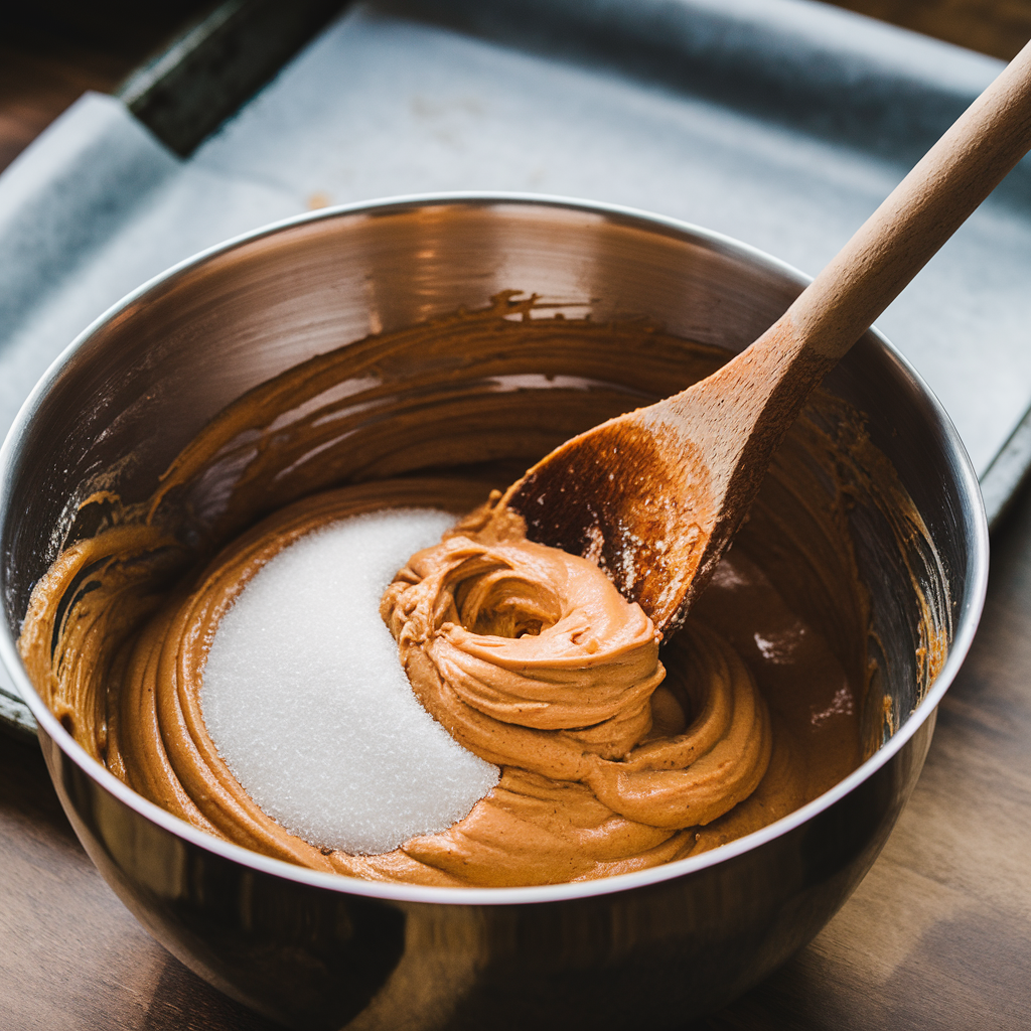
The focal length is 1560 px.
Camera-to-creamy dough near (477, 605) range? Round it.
36 cm
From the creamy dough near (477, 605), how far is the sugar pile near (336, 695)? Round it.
4 cm
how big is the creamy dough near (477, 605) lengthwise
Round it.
20 cm
